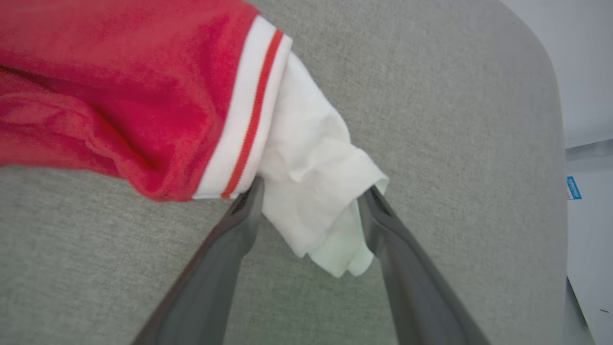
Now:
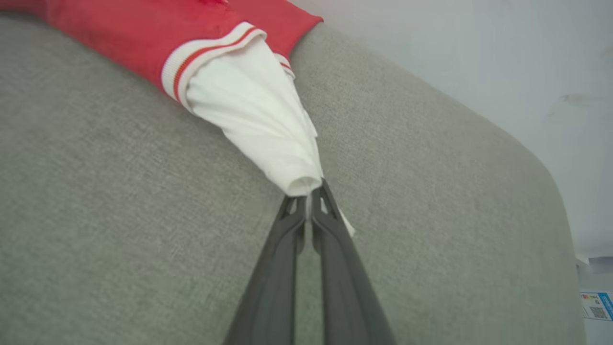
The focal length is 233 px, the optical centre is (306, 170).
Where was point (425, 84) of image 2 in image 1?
out of view
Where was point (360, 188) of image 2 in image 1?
[375, 44]
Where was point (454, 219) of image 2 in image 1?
[465, 79]
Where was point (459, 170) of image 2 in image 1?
[468, 34]
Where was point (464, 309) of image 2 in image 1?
[475, 158]
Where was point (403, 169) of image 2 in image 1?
[416, 28]
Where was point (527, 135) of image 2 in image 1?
[523, 20]
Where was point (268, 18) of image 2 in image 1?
out of view
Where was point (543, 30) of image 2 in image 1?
out of view
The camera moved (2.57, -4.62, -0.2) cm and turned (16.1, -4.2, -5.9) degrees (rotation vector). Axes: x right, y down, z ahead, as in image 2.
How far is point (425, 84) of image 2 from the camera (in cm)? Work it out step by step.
Match in image 1: out of view, so can't triangulate
Depth by eye: about 28.1 cm
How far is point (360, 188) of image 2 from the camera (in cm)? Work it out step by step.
Match in image 1: (375, 44)
Lens distortion: small
Corrected for the turn = (375, 44) rotated by (-16.1, 4.2, 5.9) degrees = (395, 125)
Disparity in y = 125 - 188 = -63 px
Pixels from centre = 125 - 170 = -45 px
Depth = (focal length * move down - pixels from centre * move ahead) / disparity = (233 * (-4.62) - (-45) * (-0.2)) / (-63) = (-1076.46 - 9) / (-63) = -1085.46 / (-63) = 17.2 cm
